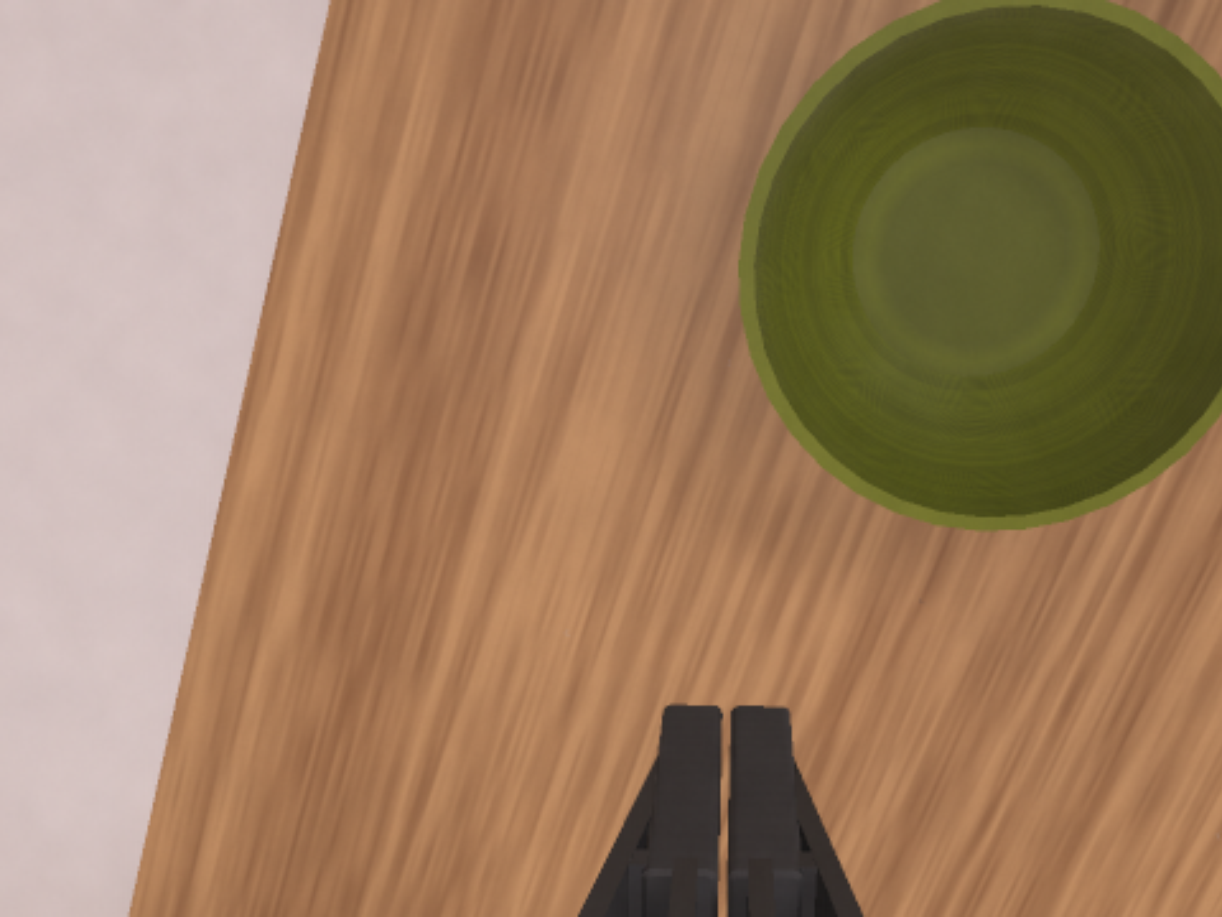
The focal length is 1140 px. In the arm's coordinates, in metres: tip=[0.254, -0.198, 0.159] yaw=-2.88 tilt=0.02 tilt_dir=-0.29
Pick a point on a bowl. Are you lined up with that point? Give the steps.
Bowl: pixel (1009, 261)
Where the gripper would land: (742, 458)
Offset right in the picture ≈ 0.058 m
Offset up in the picture ≈ 0.049 m
Picture right, in the arm's axes = (cos(yaw), sin(yaw)) = (cos(-2.88), sin(-2.88)) = (-0.966, -0.259)
Picture up, in the arm's axes = (-sin(yaw), cos(yaw)) = (0.259, -0.966)
Move = offset right × picture right + offset up × picture up = 0.058 × (-0.966, -0.259) + 0.049 × (0.259, -0.966) = (-0.043, -0.062) m
Goal = tip + move = (0.254, -0.198) + (-0.043, -0.062) = (0.211, -0.260) m
Distance to move = √((-0.043)² + (-0.062)²) = 0.075 m
Lined up (within 0.02 m)? 0.075 ≥ 0.02, so no
